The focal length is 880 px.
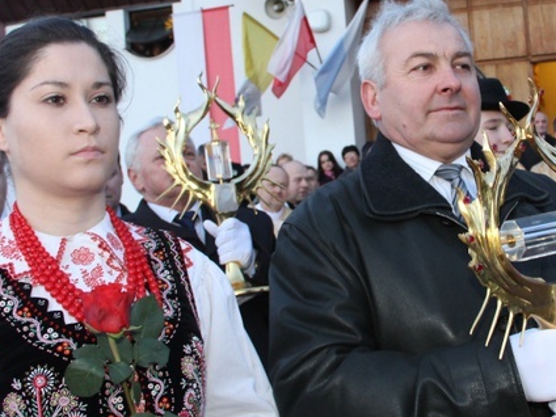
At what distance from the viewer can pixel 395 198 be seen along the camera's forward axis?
2.18 m

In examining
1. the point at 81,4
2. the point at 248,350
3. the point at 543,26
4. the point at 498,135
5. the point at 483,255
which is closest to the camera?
the point at 483,255

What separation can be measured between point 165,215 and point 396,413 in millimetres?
2855

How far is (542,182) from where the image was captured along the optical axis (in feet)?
8.10

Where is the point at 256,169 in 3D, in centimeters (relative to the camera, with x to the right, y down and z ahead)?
(-11, -20, 456)

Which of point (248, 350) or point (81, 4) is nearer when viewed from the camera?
point (248, 350)

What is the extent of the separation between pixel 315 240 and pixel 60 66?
2.42 ft

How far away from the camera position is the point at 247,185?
448 centimetres

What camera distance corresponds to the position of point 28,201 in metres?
1.91

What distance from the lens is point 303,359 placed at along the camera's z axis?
6.68 feet

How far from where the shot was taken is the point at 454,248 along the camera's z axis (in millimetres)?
2128

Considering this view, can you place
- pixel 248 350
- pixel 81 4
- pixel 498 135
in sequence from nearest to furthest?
pixel 248 350 → pixel 498 135 → pixel 81 4

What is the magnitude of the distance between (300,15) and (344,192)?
8.49 m

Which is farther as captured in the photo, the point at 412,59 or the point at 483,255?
the point at 412,59

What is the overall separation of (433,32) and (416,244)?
0.58 meters

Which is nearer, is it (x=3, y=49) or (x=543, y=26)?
(x=3, y=49)

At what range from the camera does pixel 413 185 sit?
2201 millimetres

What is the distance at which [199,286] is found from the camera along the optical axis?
1.98 metres

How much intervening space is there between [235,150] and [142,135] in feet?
23.7

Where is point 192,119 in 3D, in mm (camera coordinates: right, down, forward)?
(-427, -444, 4457)

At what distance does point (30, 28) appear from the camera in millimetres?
1949

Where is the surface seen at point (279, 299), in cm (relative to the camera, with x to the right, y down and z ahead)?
(1, 23, 220)

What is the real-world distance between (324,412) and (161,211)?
274 centimetres
